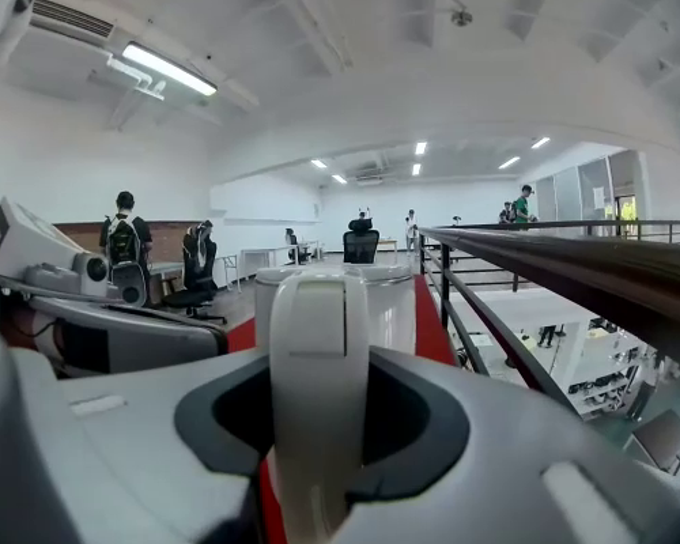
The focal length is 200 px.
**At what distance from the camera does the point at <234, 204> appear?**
361.9 centimeters or so.

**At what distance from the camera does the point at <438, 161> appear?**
446.4 centimeters or so.

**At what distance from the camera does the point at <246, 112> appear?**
248.5 centimeters or so.

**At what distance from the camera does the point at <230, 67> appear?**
158.0 centimeters or so.

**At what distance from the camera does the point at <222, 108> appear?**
233.8 centimeters or so.

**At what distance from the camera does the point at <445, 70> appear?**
166.5 centimeters or so.

